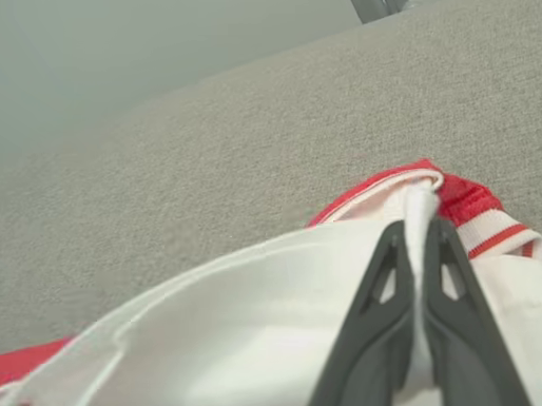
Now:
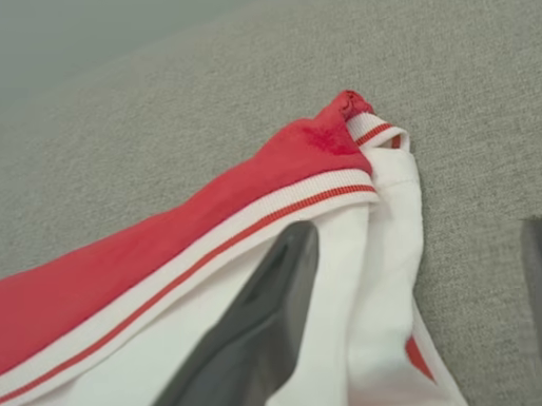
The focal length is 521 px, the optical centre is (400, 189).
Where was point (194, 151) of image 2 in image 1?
[294, 215]
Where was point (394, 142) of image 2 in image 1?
[527, 250]
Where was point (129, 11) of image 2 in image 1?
[212, 20]
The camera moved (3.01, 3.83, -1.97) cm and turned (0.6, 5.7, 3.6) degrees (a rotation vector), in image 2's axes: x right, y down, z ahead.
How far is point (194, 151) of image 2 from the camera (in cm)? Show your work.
In image 1: (294, 215)
Lens distortion: small
Corrected for the turn = (294, 215) rotated by (-0.6, -5.7, -3.6) degrees = (241, 230)
Disparity in y = 230 - 151 = 79 px
Pixels from centre = 230 - 189 = 41 px
Depth = (focal length · move down - pixels from centre · move ahead) / disparity = (521 · 3.83 - 41 · (-1.97)) / 79 = (1995.43 - (-80.77)) / 79 = 2076.2 / 79 = 26.3 cm
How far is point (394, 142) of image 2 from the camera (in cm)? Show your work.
In image 1: (527, 250)
Lens distortion: small
Corrected for the turn = (527, 250) rotated by (-0.6, -5.7, -3.6) degrees = (477, 248)
Disparity in y = 248 - 142 = 106 px
Pixels from centre = 248 - 189 = 59 px
Depth = (focal length · move down - pixels from centre · move ahead) / disparity = (521 · 3.83 - 59 · (-1.97)) / 106 = (1995.43 - (-116.23)) / 106 = 2111.66 / 106 = 19.9 cm
